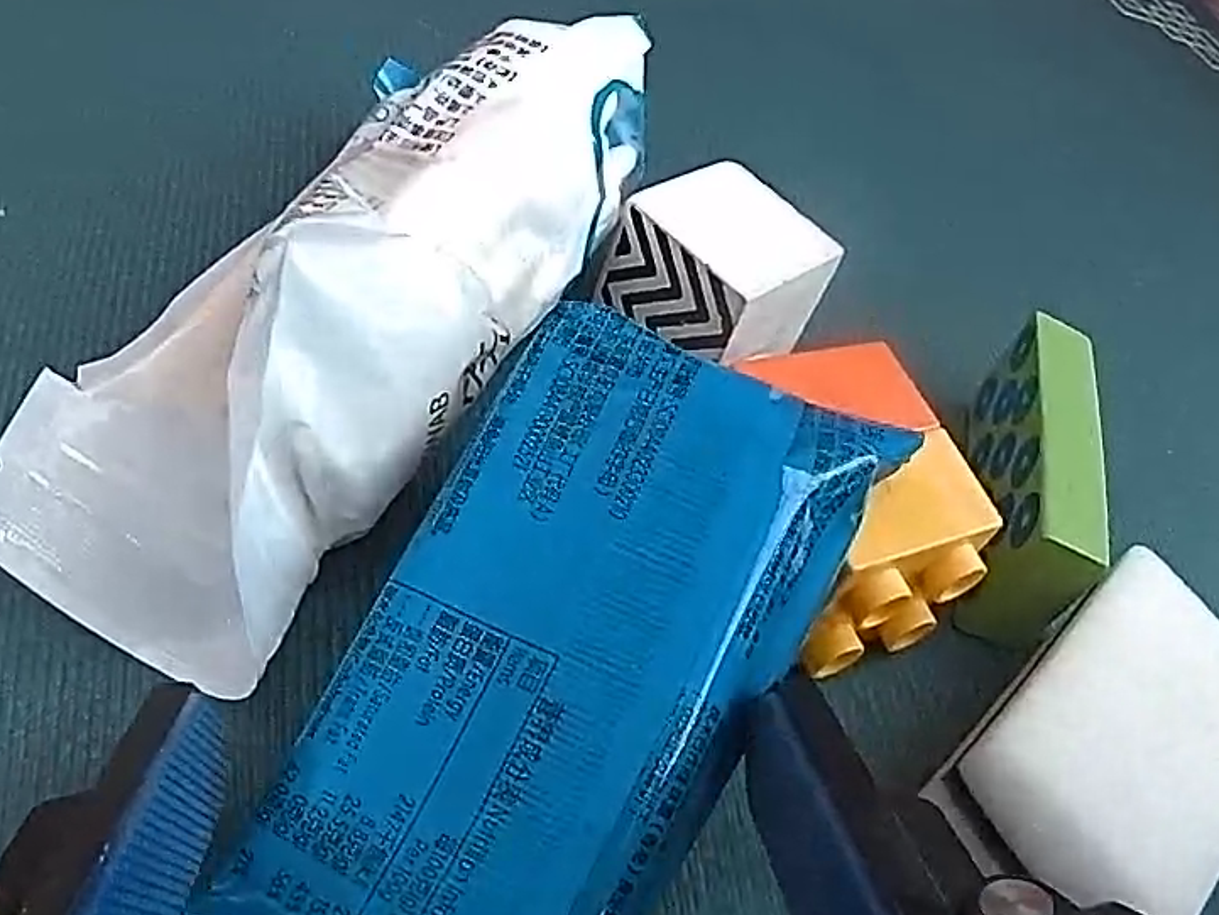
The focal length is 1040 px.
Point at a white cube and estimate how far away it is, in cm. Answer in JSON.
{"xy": [716, 264], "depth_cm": 17.1}
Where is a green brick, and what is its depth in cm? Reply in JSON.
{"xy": [1035, 432], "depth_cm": 16.5}
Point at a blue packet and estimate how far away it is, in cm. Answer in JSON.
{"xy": [481, 814], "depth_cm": 10.8}
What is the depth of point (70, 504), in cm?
12.8
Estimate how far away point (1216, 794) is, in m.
0.122
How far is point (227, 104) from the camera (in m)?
0.229
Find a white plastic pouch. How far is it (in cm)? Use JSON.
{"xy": [169, 493], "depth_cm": 12.4}
